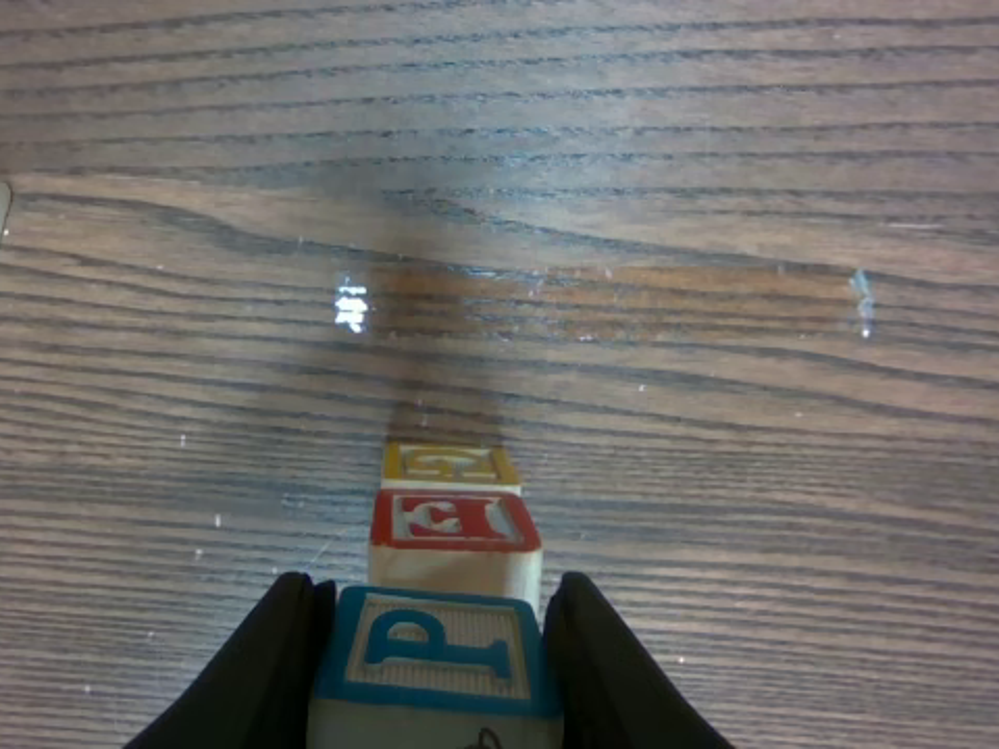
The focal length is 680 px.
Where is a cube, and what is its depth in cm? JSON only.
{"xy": [436, 679], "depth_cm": 7.9}
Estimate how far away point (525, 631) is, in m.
0.087
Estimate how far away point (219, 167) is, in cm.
16.0
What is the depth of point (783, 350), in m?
0.168
